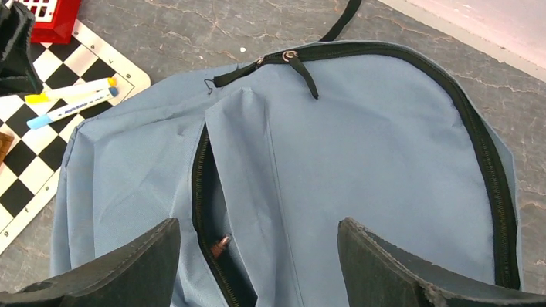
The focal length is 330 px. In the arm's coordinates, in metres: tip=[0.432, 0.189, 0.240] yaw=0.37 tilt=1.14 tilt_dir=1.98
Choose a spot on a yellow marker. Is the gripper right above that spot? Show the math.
Yellow marker: pixel (87, 88)
Where the gripper would land: (274, 245)
Offset right in the picture: about -0.250 m
Offset up in the picture: about 0.212 m
Picture right, in the arm's axes = (cos(yaw), sin(yaw)) = (cos(0.37), sin(0.37)) = (0.932, 0.362)
Picture up, in the arm's axes = (-sin(yaw), cos(yaw)) = (-0.362, 0.932)
Move = offset right * picture right + offset up * picture up = -0.250 * (0.932, 0.362) + 0.212 * (-0.362, 0.932) = (-0.310, 0.107) m
Target = tip + move = (0.432, 0.189) + (-0.310, 0.107) = (0.122, 0.296) m
Length of the move = sqrt((-0.310)^2 + 0.107^2) = 0.328 m
Lined up (within 0.02 m)? 0.328 >= 0.02, so no
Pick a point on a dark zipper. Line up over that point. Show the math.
Dark zipper: pixel (349, 49)
Where the gripper would land: (274, 245)
Offset right in the picture: about 0.071 m
Offset up in the picture: about 0.177 m
Picture right, in the arm's axes = (cos(yaw), sin(yaw)) = (cos(0.37), sin(0.37)) = (0.932, 0.362)
Picture up, in the arm's axes = (-sin(yaw), cos(yaw)) = (-0.362, 0.932)
Move = offset right * picture right + offset up * picture up = 0.071 * (0.932, 0.362) + 0.177 * (-0.362, 0.932) = (0.002, 0.191) m
Target = tip + move = (0.432, 0.189) + (0.002, 0.191) = (0.434, 0.380) m
Length of the move = sqrt(0.002^2 + 0.191^2) = 0.191 m
Lined up before the move (within 0.02 m)? 0.191 >= 0.02, so no
